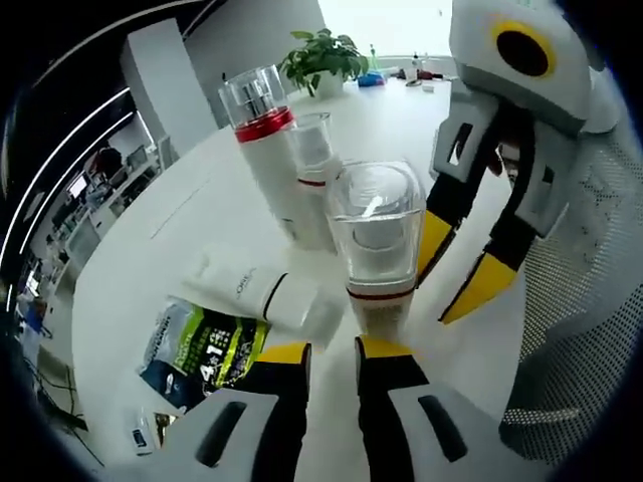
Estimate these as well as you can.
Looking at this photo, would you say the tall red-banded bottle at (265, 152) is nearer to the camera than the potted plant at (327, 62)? yes
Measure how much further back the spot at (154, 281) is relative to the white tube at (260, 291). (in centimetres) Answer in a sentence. The spot at (154, 281) is more remote from the camera than the white tube at (260, 291) by 8.6 cm.
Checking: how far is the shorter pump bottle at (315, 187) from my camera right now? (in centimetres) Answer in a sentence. In this image, the depth of the shorter pump bottle at (315, 187) is roughly 14.1 cm.
